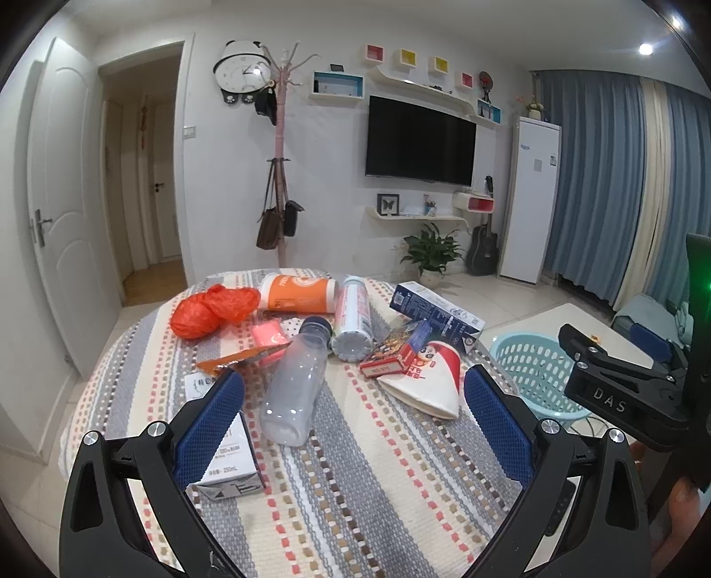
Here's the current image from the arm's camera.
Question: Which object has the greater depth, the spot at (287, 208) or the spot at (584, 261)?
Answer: spot at (584, 261)

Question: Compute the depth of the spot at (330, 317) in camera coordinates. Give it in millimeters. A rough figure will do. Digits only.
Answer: 422

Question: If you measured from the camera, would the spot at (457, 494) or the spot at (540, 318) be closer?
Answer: spot at (457, 494)

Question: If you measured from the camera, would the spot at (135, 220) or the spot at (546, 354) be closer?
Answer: spot at (546, 354)

